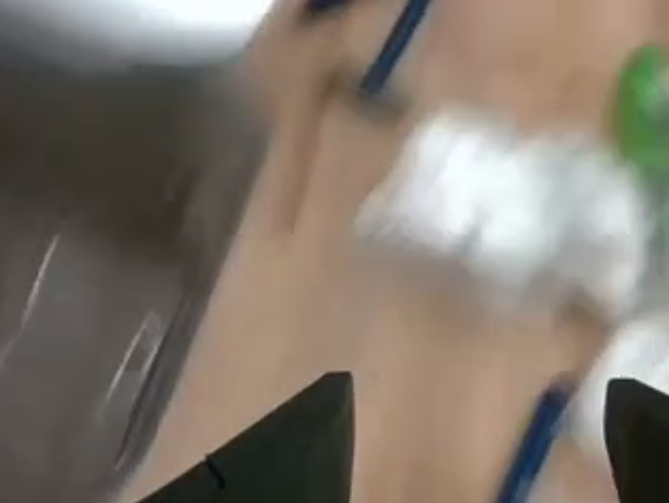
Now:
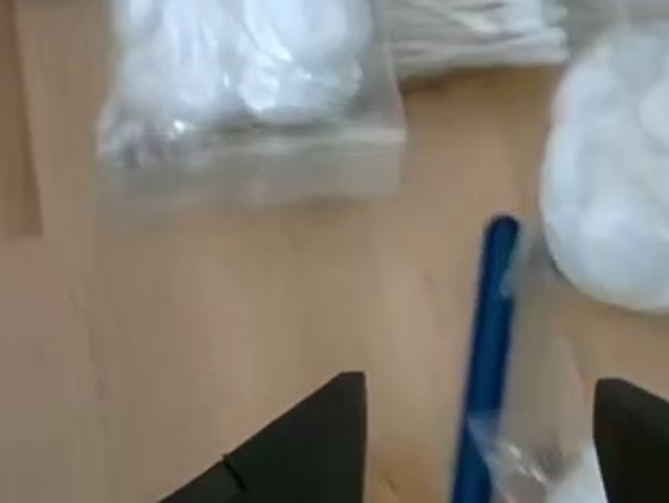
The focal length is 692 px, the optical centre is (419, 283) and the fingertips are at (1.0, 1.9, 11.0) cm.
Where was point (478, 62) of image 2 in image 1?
[582, 306]
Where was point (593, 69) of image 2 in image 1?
[640, 340]
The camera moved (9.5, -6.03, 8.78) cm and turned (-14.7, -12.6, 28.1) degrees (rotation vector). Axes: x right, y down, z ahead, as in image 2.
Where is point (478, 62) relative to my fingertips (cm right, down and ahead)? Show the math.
In image 1: (582, 306)
Lens distortion: small
With the camera's turn undone = (582, 306) rotated by (14.7, 12.6, -28.1) degrees = (703, -4)
Shift in x = 703 - 478 = 225 px
Pixels from centre = 703 - 419 = 284 px
Depth = (focal length × move right - pixels from centre × move ahead) / shift = (692 × 9.5 - 284 × 8.78) / 225 = (6574 - 2493.52) / 225 = 4080.48 / 225 = 18.1 cm
Right of the camera = (x - centre x) × depth / focal length = (478 - 419) × 18.1 / 692 = 1.5 cm
Down from the camera = (y - centre y) × depth / focal length = (62 - 283) × 18.1 / 692 = -5.8 cm
Offset = (right, down, depth) - fingertips = (1.5, -5.8, 18.1) - (1.0, 1.9, 11.0) = (0.5, -7.7, 7.1) cm
Would closing now pinch that exact spot? no
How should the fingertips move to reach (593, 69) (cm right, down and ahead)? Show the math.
In image 1: (640, 340)
Lens distortion: small
With the camera's turn undone = (640, 340) rotated by (14.7, 12.6, -28.1) degrees = (784, -4)
Shift in x = 784 - 593 = 191 px
Pixels from centre = 784 - 419 = 365 px
Depth = (focal length × move right - pixels from centre × move ahead) / shift = (692 × 9.5 - 365 × 8.78) / 191 = (6574 - 3204.7) / 191 = 3369.3 / 191 = 17.6 cm
Right of the camera = (x - centre x) × depth / focal length = (593 - 419) × 17.6 / 692 = 4.4 cm
Down from the camera = (y - centre y) × depth / focal length = (69 - 283) × 17.6 / 692 = -5.4 cm
Offset = (right, down, depth) - fingertips = (4.4, -5.4, 17.6) - (1.0, 1.9, 11.0) = (3.4, -7.3, 6.6) cm
Would closing now pinch that exact spot? no
